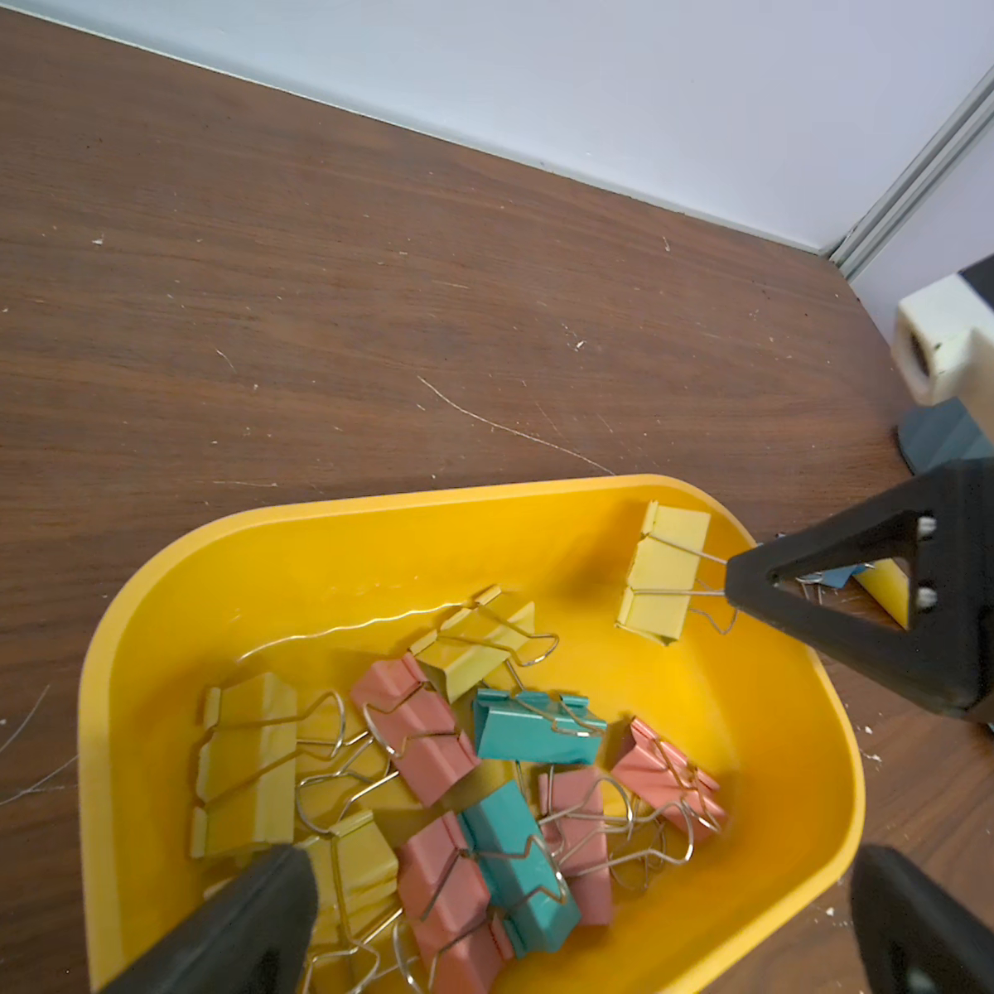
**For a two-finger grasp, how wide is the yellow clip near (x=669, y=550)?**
2.6 centimeters

